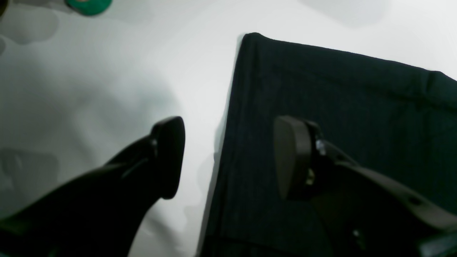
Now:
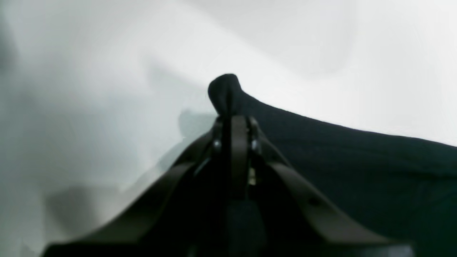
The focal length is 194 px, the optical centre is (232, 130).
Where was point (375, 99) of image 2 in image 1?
[413, 39]
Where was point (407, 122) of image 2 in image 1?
[442, 58]
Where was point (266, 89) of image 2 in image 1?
[317, 31]
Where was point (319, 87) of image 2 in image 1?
[361, 30]
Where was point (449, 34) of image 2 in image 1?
out of view
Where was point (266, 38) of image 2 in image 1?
out of view
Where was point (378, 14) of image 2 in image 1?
out of view
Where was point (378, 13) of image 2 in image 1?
out of view
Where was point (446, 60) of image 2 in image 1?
out of view
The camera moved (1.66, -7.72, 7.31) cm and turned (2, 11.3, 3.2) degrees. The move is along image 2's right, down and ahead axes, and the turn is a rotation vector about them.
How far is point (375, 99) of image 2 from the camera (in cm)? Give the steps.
In image 1: (413, 39)
Lens distortion: small
Corrected for the turn = (413, 39) rotated by (-2, -11.3, -3.2) degrees = (346, 51)
Disparity in y = 51 - 99 = -48 px
Pixels from centre = 51 - 130 = -79 px
Depth = (focal length × move down - pixels from centre × move ahead) / disparity = (194 × (-7.72) - (-79) × 7.31) / (-48) = (-1497.68 - (-577.49)) / (-48) = -920.19 / (-48) = 19.2 cm
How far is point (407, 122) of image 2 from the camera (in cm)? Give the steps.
In image 1: (442, 58)
Lens distortion: too large to triangulate
Estimated depth ≈ 18.6 cm
